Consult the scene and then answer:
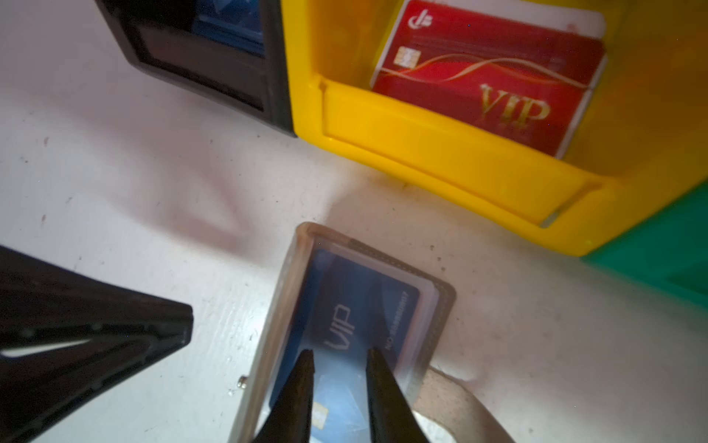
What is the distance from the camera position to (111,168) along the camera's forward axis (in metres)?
0.190

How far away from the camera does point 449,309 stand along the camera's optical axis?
4.83 inches

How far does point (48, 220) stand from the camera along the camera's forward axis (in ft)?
0.684

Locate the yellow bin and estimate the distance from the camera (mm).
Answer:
(441, 164), 92 mm

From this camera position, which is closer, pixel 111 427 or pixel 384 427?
pixel 384 427

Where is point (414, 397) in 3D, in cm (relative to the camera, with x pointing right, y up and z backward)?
(3.7, -8.2, -12.2)

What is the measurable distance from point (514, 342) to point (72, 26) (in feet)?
1.266

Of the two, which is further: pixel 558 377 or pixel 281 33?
pixel 558 377

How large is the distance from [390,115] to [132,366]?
0.137 m

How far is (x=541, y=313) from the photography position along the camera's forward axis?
0.113 metres

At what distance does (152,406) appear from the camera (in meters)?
0.171

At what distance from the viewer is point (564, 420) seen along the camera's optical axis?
10.9cm

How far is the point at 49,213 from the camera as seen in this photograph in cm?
20.8

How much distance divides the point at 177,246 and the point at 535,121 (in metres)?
0.214

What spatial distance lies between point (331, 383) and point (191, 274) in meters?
0.111

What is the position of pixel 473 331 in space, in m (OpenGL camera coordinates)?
(0.064, -0.050, -0.120)

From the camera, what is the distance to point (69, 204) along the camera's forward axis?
20.2 centimetres

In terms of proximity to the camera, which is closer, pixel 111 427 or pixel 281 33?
pixel 281 33
